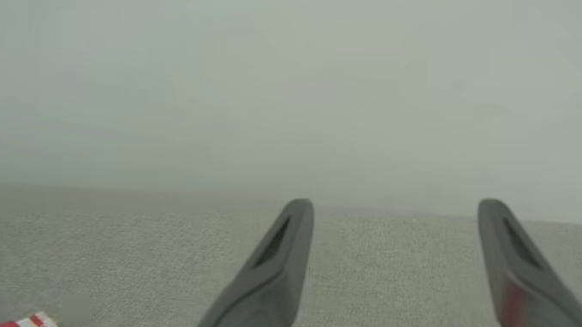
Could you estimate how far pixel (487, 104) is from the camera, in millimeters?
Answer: 526 mm
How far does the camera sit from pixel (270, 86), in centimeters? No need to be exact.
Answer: 60 cm
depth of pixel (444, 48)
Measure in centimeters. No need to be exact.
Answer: 51 cm
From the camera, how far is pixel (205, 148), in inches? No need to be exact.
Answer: 26 in
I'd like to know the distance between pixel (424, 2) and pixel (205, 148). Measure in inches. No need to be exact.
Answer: 15 in
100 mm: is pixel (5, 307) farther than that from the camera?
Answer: Yes
